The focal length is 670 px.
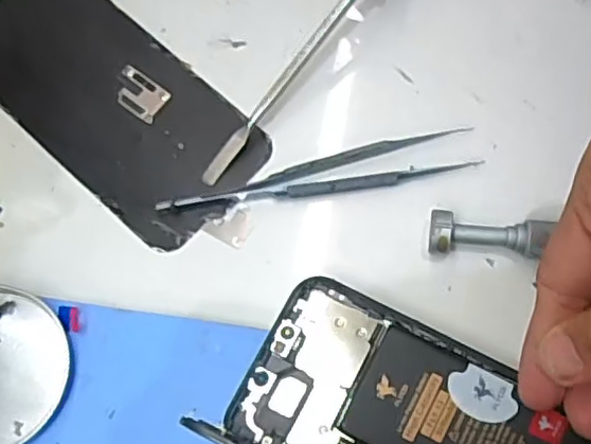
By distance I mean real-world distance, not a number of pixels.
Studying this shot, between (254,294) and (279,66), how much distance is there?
104mm

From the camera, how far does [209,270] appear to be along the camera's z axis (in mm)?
283

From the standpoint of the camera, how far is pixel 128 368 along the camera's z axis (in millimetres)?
268

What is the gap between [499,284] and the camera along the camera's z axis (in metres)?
0.264

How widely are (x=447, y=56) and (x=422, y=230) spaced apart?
83mm

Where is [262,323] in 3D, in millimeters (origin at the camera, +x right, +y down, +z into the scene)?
(-13, 41, 273)

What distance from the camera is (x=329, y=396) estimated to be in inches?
9.61

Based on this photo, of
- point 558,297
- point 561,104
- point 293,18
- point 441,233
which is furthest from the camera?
point 293,18

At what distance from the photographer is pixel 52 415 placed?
0.265 m

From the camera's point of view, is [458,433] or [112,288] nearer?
[458,433]

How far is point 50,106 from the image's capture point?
31.6 centimetres

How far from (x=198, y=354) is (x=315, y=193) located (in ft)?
0.262

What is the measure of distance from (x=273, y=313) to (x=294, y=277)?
17mm

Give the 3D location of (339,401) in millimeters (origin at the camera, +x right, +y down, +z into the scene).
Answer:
(16, 66, 243)

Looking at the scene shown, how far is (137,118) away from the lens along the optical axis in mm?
307

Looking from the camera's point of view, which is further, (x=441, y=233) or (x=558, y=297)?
(x=441, y=233)

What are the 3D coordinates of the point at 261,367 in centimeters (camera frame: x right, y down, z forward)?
(-1.3, 5.4, 25.1)

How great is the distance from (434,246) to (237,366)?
90 mm

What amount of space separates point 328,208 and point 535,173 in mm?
89

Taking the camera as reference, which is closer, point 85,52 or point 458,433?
point 458,433

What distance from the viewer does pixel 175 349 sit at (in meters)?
0.268

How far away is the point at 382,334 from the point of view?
25.1cm

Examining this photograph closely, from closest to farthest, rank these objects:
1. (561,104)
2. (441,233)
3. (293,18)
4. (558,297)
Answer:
(558,297) < (441,233) < (561,104) < (293,18)
